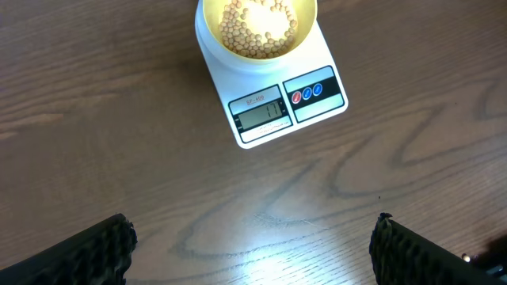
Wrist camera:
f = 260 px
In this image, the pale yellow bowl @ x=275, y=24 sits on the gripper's right.
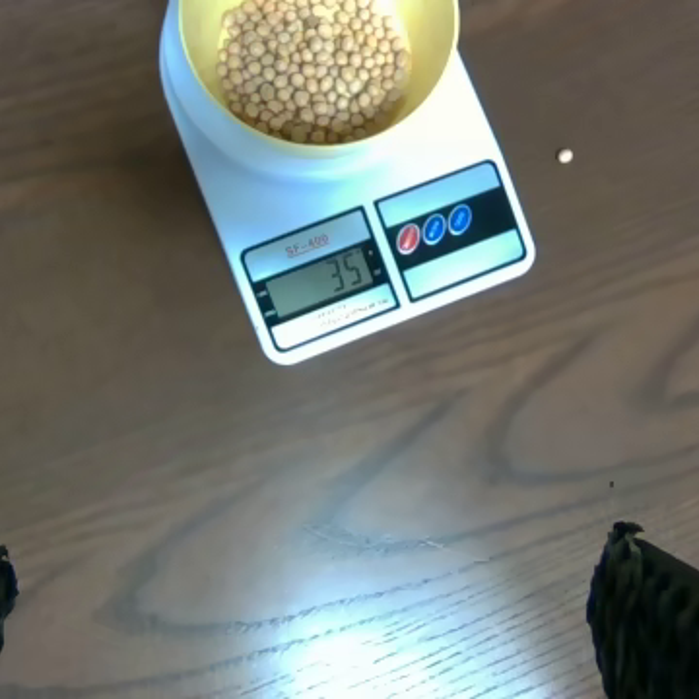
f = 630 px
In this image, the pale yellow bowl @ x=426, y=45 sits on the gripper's right.
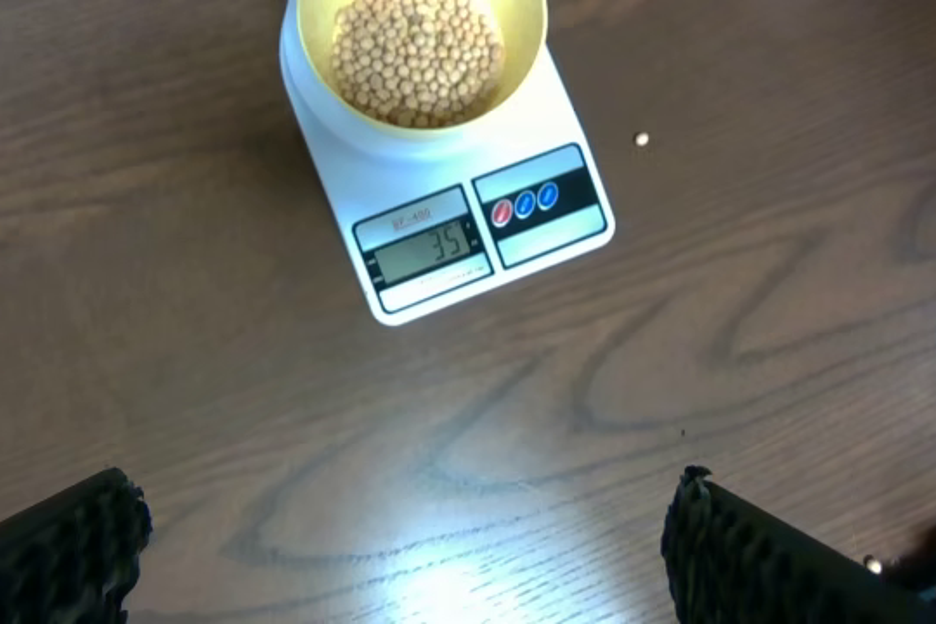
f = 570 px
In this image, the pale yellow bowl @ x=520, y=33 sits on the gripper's right.
